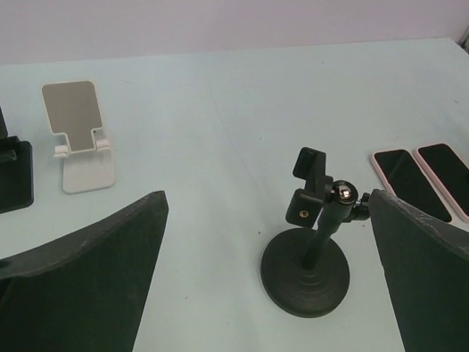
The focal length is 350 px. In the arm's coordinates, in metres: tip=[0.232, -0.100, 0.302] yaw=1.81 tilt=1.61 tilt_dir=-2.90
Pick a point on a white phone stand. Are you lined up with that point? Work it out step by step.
White phone stand: pixel (71, 104)
Going straight down, the gripper lands at: (235, 350)
Error right in the picture ~ -0.228 m
Error up in the picture ~ 0.250 m
Picture right, in the arm's axes = (cos(yaw), sin(yaw)) = (cos(1.81), sin(1.81)) = (-0.237, 0.972)
Picture up, in the arm's axes = (-sin(yaw), cos(yaw)) = (-0.972, -0.237)
Move = error right * picture right + error up * picture up = -0.228 * (-0.237, 0.972) + 0.250 * (-0.972, -0.237) = (-0.189, -0.281) m
New position = tip + move = (0.232, -0.100) + (-0.189, -0.281) = (0.043, -0.381) m
Distance to move = sqrt((-0.189)**2 + (-0.281)**2) = 0.339 m
Lined up (within 0.02 m)? 0.339 >= 0.02, so no
